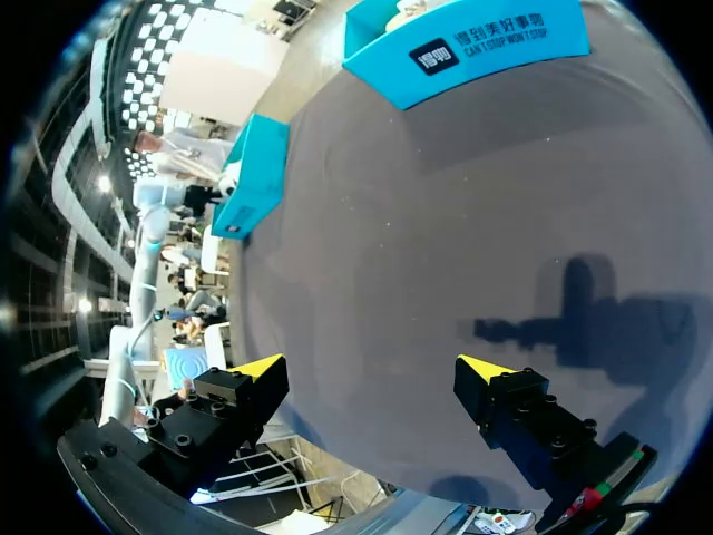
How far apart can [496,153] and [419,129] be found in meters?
0.133

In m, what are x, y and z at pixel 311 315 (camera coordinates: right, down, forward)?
(-0.123, 0.086, 0.461)

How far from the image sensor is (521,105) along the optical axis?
0.199 meters

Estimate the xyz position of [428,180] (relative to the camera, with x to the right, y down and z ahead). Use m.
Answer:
(0.077, -0.129, 0.297)

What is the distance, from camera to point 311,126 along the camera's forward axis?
53.2 cm

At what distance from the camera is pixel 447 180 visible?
0.278 m

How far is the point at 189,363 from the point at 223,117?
19.061ft

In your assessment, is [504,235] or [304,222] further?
[304,222]

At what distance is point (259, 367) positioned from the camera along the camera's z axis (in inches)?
3.60

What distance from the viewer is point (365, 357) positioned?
14.07 inches

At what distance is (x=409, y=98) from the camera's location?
0.297 m

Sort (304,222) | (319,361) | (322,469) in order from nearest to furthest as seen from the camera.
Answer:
(319,361)
(304,222)
(322,469)

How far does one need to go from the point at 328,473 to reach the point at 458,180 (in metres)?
2.639

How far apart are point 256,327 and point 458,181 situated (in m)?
0.694

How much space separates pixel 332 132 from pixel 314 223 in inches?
8.74

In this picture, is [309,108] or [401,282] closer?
[401,282]

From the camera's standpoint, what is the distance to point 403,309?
31.5cm

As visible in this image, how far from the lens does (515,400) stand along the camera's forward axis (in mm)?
63

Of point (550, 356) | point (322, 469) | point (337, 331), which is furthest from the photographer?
point (322, 469)

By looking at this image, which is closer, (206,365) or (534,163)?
(534,163)

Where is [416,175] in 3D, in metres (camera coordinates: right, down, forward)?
(0.063, -0.141, 0.311)

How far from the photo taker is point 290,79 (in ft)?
9.850

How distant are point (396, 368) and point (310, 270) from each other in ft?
0.872
